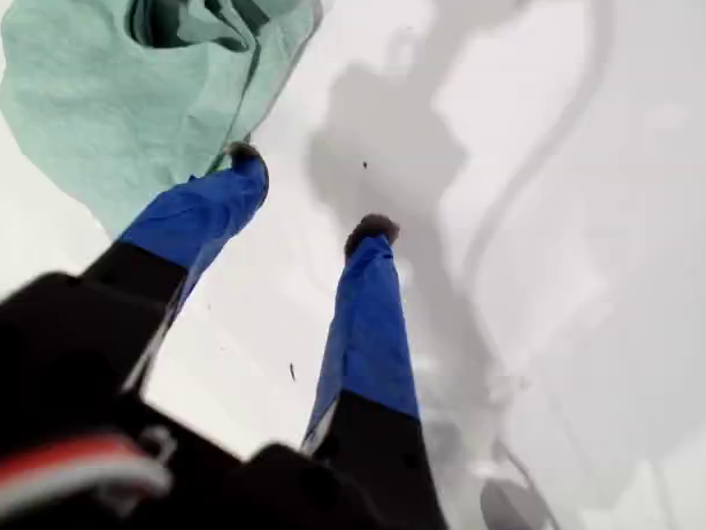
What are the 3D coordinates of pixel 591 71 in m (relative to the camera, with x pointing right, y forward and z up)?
(0.104, 0.249, 0.084)

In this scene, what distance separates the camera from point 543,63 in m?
0.25

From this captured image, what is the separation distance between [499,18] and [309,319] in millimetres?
192

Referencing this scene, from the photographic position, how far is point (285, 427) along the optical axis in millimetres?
371

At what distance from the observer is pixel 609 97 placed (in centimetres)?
25.0

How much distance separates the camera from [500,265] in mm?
287

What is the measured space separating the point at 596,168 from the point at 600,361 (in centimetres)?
9.7

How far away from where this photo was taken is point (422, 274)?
0.31m

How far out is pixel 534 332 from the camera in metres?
0.29

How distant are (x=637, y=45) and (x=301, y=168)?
0.551 feet

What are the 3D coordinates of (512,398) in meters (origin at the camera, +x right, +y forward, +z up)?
(0.087, 0.309, -0.073)

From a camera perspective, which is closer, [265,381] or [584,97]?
[584,97]

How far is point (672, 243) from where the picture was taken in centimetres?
26.1

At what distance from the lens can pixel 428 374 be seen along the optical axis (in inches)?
12.80

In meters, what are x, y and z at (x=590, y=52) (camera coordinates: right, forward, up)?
(0.103, 0.248, 0.092)

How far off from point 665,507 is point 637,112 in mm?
202

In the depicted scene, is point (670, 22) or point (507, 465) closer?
point (670, 22)

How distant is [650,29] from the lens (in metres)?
0.24

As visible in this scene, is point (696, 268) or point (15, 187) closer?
point (696, 268)

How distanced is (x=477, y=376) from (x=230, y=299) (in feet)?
0.52
